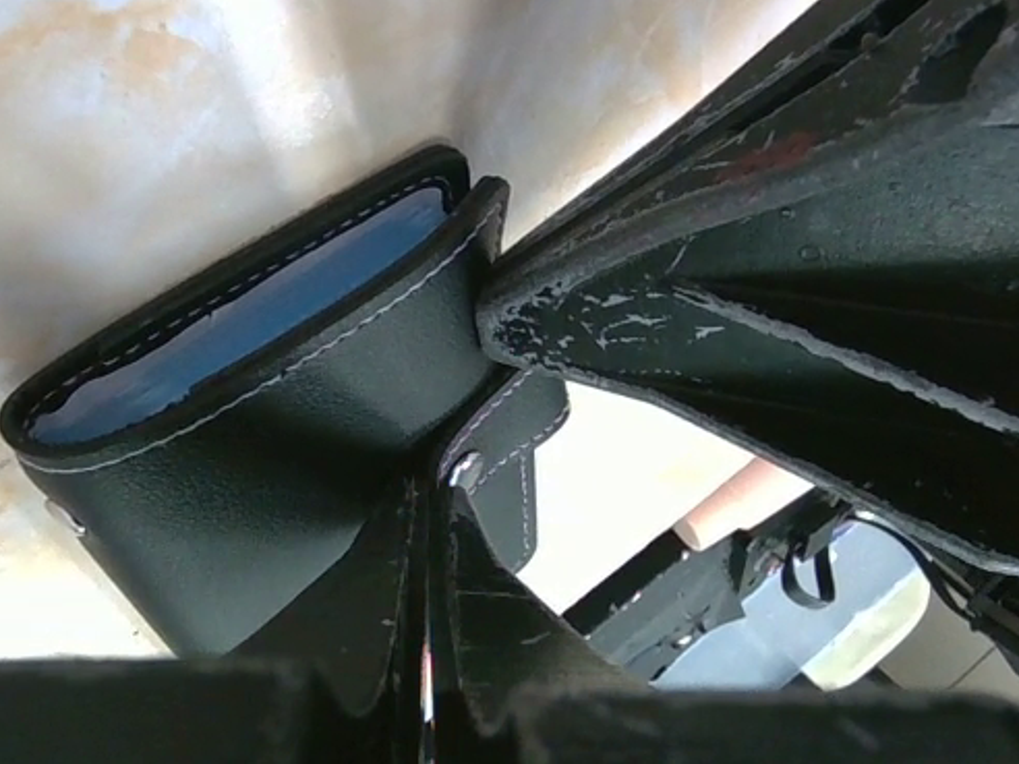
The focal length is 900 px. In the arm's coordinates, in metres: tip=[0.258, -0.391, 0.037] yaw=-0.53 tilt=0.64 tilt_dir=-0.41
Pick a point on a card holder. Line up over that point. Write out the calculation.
Card holder: pixel (218, 431)
Where the gripper would land: (352, 427)
Gap right in the picture ≈ -0.030 m
Gap up in the picture ≈ 0.035 m
Picture right, in the arm's axes = (cos(yaw), sin(yaw)) = (cos(-0.53), sin(-0.53)) = (0.863, -0.506)
Picture up, in the arm's axes = (-sin(yaw), cos(yaw)) = (0.506, 0.863)
Move = gap right · picture right + gap up · picture up = -0.030 · (0.863, -0.506) + 0.035 · (0.506, 0.863) = (-0.008, 0.045) m
New position = tip + move = (0.258, -0.391) + (-0.008, 0.045) = (0.250, -0.346) m
Length of the move = √((-0.008)² + 0.045²) = 0.046 m
Lined up before the move (within 0.02 m)? 0.046 ≥ 0.02, so no
